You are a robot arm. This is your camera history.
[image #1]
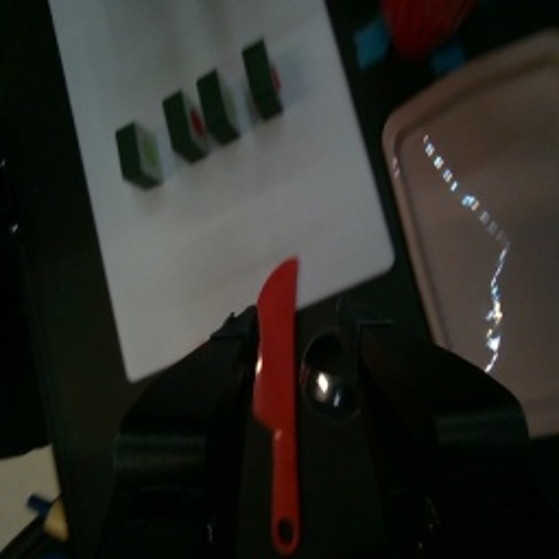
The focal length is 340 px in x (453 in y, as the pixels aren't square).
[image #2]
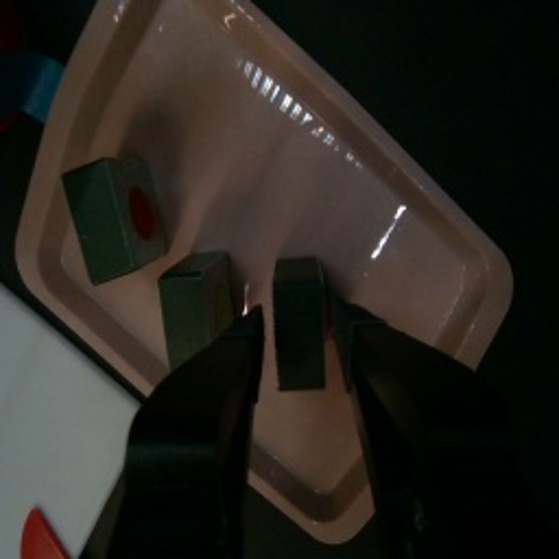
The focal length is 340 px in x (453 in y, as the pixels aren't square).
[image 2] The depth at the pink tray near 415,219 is 7 inches.
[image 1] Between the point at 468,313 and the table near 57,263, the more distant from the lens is the table near 57,263.
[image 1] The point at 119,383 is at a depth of 14 inches.
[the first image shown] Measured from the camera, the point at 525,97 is 10 inches away.
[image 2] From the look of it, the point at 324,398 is 7 inches from the camera.
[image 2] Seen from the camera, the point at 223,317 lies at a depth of 6 inches.
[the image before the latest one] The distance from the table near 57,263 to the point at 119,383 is 5 inches.
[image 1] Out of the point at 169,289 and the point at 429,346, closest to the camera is the point at 429,346.
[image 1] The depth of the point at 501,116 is 11 inches.
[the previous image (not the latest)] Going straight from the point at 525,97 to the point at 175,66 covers 12 inches.
